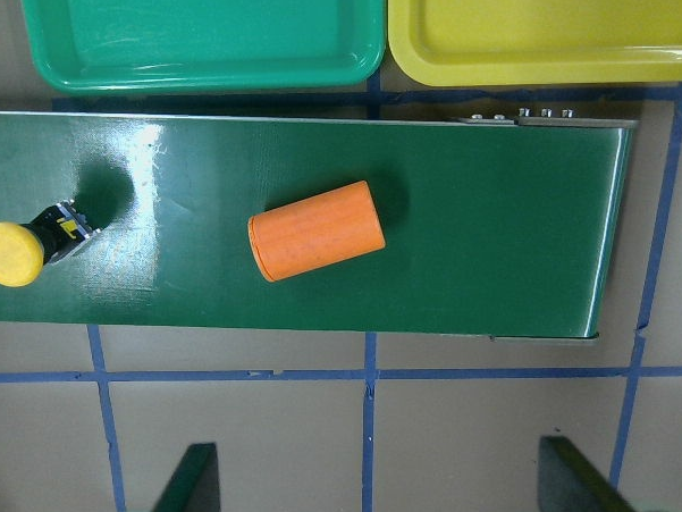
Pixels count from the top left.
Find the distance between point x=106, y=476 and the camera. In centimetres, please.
51.3 centimetres
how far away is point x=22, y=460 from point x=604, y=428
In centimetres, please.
55.9 centimetres
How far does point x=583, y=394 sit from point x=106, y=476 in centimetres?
46.2 centimetres
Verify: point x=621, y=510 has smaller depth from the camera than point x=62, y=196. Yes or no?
yes
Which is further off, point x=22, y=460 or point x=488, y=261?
point x=22, y=460
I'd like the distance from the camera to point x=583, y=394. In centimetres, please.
48.3 centimetres
